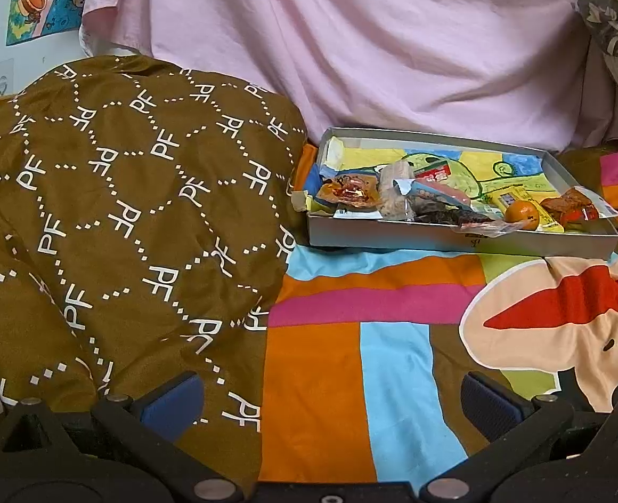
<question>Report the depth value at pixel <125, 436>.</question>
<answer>0.073 metres</answer>
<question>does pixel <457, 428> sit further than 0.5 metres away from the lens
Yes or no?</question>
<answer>no</answer>
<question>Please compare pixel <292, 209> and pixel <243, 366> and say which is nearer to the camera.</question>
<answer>pixel <243, 366></answer>
